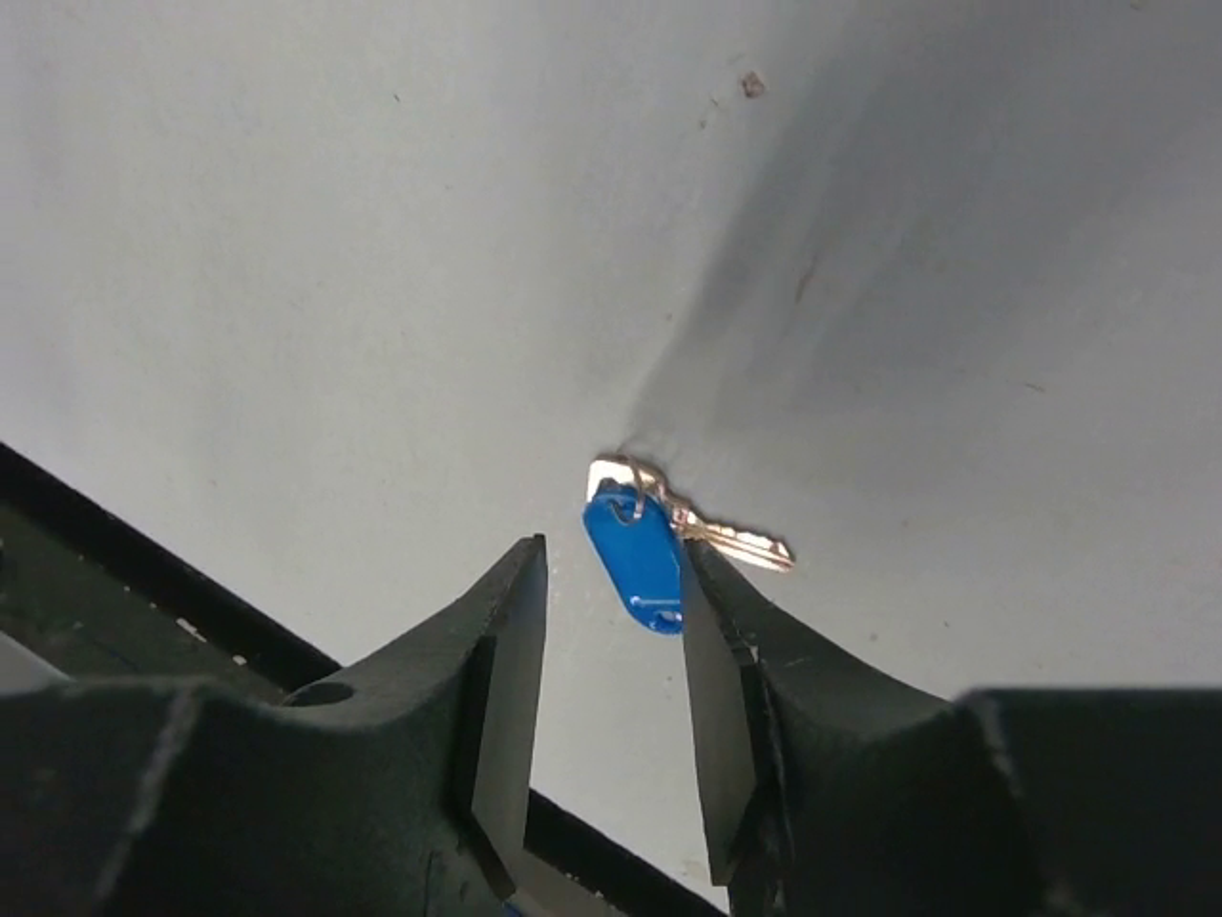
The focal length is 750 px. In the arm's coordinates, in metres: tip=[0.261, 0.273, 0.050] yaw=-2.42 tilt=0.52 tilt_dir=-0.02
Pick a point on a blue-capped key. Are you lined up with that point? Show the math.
Blue-capped key: pixel (631, 530)
Where the gripper would land: (674, 460)
Error right in the picture ≈ -0.009 m
Error up in the picture ≈ -0.020 m
Picture right, in the arm's axes = (cos(yaw), sin(yaw)) = (cos(-2.42), sin(-2.42)) = (-0.751, -0.661)
Picture up, in the arm's axes = (-sin(yaw), cos(yaw)) = (0.661, -0.751)
Move = error right × picture right + error up × picture up = -0.009 × (-0.751, -0.661) + (-0.020) × (0.661, -0.751) = (-0.006, 0.021) m
Target = tip + move = (0.261, 0.273) + (-0.006, 0.021) = (0.255, 0.294) m
Distance to move = √((-0.006)² + 0.021²) = 0.022 m
Lined up (within 0.02 m)? 0.022 ≥ 0.02, so no
